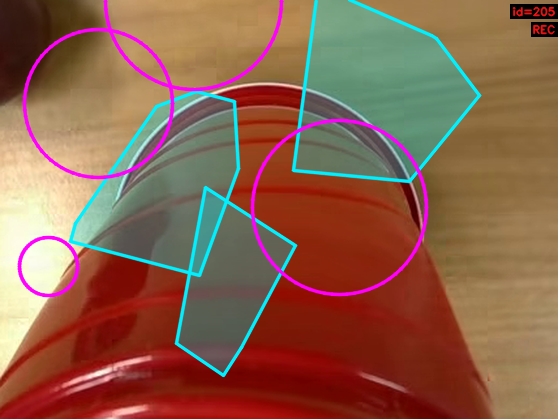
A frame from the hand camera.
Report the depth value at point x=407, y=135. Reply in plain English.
Somewhere near 17.6cm.
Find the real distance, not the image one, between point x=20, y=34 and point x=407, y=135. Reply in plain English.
My estimate is 12.7cm.
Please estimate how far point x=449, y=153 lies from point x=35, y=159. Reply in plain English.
Close to 14.5cm.
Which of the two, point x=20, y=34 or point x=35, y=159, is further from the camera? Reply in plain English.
Point x=35, y=159, it's more distant.
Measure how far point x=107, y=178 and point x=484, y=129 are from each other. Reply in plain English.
Best guess: 13.1cm.
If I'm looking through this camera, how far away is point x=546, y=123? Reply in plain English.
Point x=546, y=123 sits about 17.6cm away.
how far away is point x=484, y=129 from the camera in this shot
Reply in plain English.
The depth is 17.6cm.
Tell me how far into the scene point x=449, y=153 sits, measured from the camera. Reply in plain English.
Point x=449, y=153 sits about 17.7cm away.
